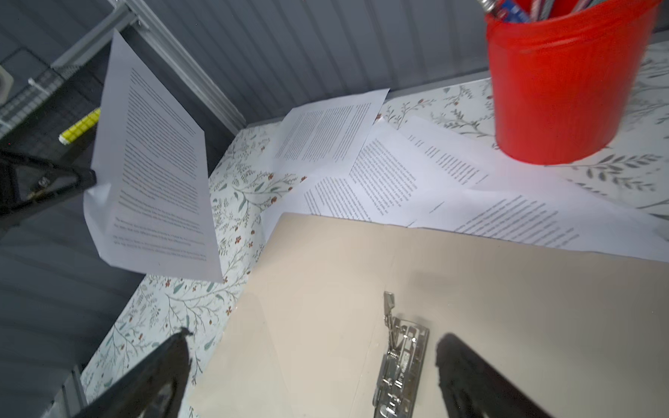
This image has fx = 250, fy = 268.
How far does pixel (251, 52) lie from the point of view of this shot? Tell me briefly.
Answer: Roughly 587 millimeters.
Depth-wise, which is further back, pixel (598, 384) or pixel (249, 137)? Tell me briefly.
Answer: Probably pixel (249, 137).
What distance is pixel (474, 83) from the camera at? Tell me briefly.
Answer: The depth is 414 millimeters.
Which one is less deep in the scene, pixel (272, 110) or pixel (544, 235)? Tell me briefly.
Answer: That's pixel (544, 235).
